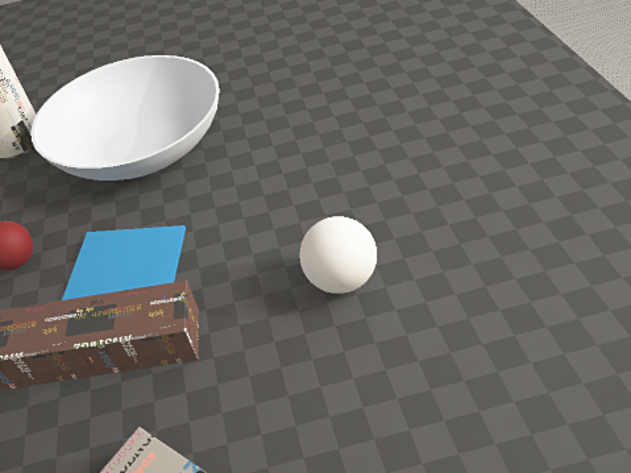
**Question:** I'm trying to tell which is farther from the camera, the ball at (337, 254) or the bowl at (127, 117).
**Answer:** bowl

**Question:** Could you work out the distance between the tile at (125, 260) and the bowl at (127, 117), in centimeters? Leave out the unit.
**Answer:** 21.6

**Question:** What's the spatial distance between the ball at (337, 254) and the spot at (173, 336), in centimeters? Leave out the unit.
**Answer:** 12.7

